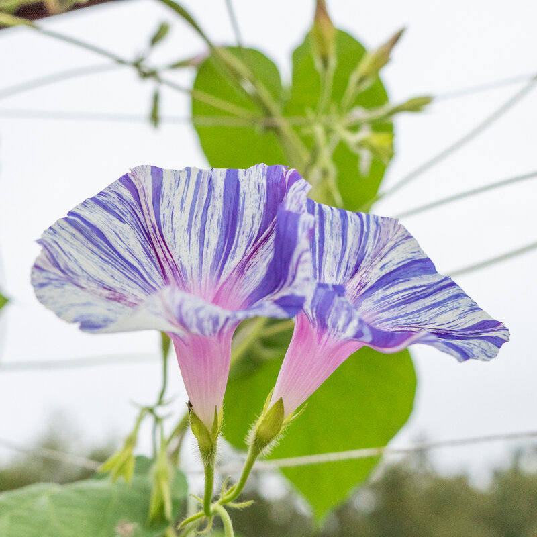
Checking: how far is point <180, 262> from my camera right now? 22 centimeters.
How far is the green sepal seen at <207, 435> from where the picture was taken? 23 centimeters.
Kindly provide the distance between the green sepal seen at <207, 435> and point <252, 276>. 5 centimeters.
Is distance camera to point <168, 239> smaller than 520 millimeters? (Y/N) Y.
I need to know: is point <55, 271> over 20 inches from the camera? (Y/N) N.
